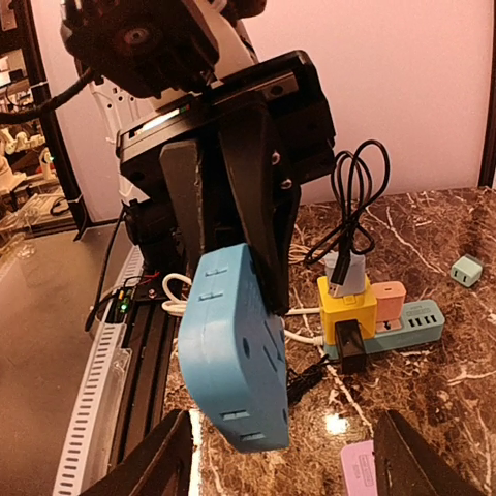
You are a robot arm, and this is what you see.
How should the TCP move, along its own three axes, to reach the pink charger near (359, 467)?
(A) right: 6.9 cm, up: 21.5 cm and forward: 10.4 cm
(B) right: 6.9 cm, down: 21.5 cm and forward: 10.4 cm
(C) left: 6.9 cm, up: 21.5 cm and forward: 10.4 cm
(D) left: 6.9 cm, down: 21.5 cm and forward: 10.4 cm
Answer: B
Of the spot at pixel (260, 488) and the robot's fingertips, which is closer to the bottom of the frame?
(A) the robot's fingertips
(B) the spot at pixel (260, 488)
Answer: B
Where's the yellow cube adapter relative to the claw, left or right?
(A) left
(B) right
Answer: B
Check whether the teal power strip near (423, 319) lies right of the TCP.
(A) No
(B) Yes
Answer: B
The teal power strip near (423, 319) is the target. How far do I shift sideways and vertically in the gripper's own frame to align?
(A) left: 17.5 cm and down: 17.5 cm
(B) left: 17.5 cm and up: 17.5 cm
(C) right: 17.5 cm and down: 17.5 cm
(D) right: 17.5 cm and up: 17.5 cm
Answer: C
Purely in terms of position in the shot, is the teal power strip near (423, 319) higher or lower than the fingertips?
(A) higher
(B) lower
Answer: A
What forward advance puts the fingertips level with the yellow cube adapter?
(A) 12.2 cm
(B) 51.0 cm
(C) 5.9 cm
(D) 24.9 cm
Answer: D
